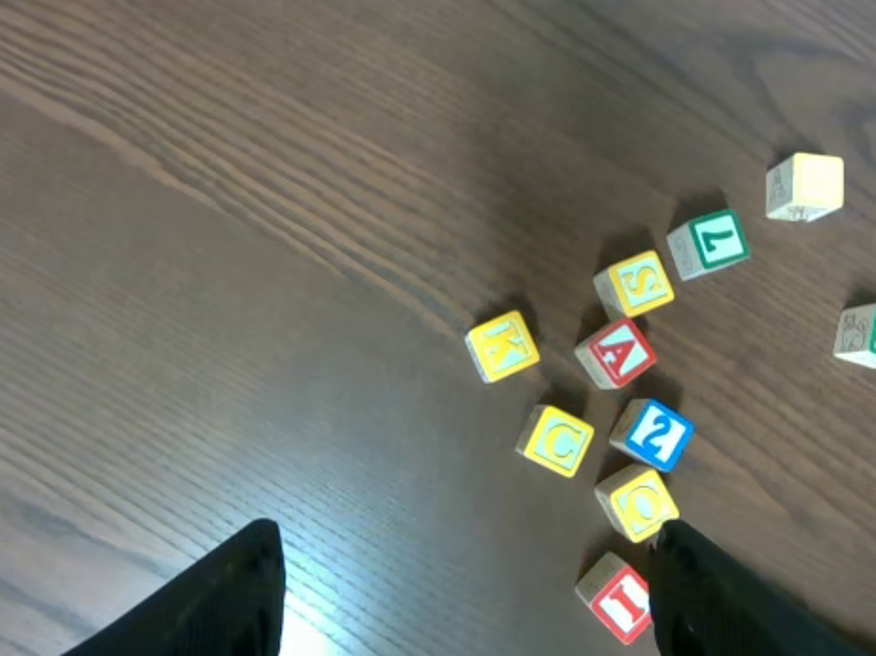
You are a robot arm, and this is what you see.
* **required lateral move for the yellowish cube @ x=557, y=435:** right
* **the yellowish block @ x=805, y=195/the yellow-faced block @ x=502, y=346 closer to jaws:** yellow-faced block
* **forward fingertip travel left to the yellowish cube @ x=557, y=435 (m):** 0.200
